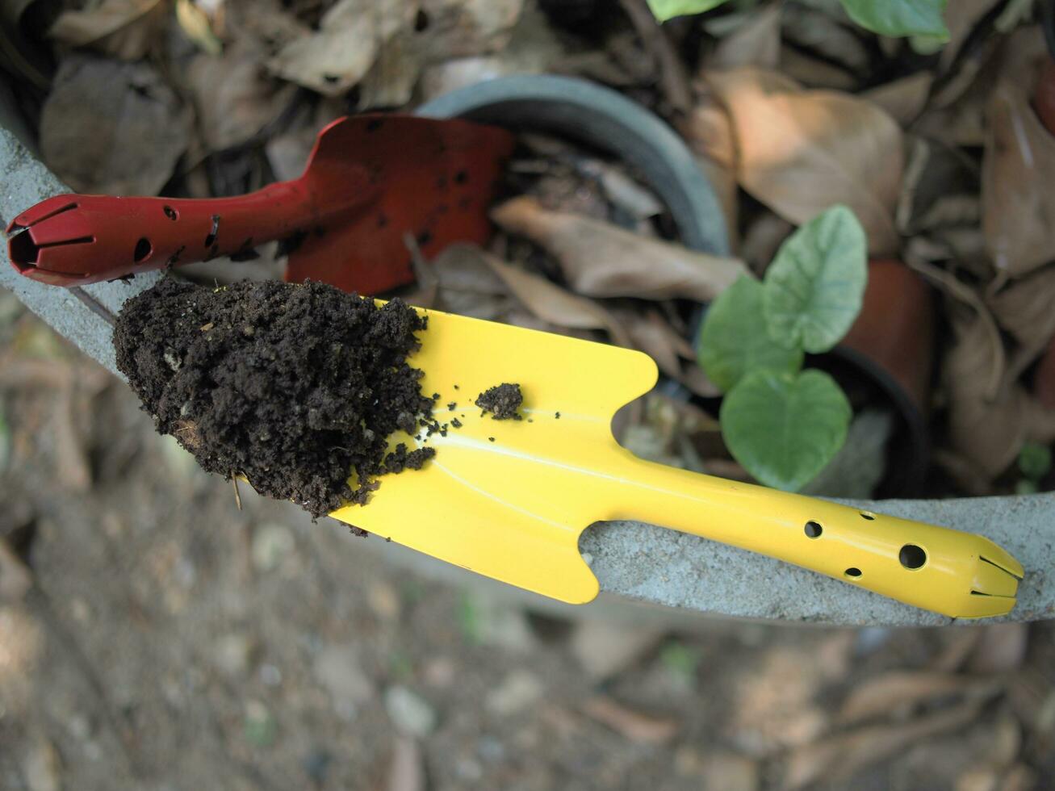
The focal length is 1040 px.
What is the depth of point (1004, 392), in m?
0.40
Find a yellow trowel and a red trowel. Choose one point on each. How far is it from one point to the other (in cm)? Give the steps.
Yellow trowel: pixel (595, 480), depth ≈ 27.7 cm
Red trowel: pixel (303, 211), depth ≈ 33.0 cm
Offset in the image plane ≈ 12.1 cm
Depth offset = 33.0 − 27.7 = 5.3 cm
Total distance = √(offset in the image plane² + depth offset²) = √(12.1² + 5.3²) = 13.2 cm
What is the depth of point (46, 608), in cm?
53.5
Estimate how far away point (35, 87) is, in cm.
37.8
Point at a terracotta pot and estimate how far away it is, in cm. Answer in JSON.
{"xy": [897, 365], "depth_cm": 38.3}
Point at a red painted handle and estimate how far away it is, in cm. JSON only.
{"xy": [150, 230], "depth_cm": 27.5}
